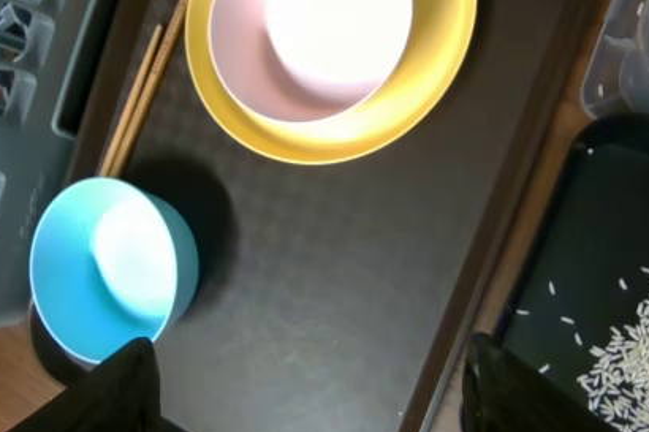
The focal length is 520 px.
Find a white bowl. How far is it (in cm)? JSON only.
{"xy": [314, 7], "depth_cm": 32.6}
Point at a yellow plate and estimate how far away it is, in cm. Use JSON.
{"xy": [406, 100], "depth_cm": 30.5}
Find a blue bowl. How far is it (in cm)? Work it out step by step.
Location: (113, 266)
Opposite edges: (33, 294), (190, 231)
Span in the image = √((190 - 33)² + (294 - 231)²) = 169 px
True span ≈ 11.8 cm
Distance = focal length · true span / span in the image = 520 · 11.8 / 169 = 36.3 cm
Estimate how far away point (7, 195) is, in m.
0.358
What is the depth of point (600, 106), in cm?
27.1
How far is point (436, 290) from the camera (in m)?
0.302
